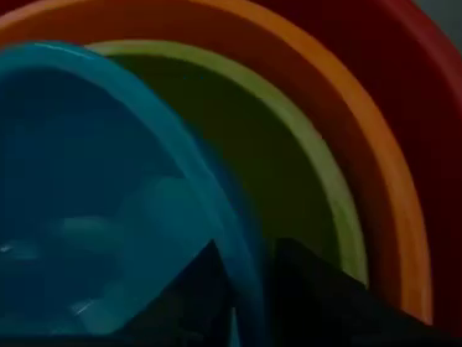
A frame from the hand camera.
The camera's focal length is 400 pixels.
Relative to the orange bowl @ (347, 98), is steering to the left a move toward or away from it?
Away from.

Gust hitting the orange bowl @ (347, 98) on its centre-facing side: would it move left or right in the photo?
Right.

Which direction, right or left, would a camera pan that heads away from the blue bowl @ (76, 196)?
Right.

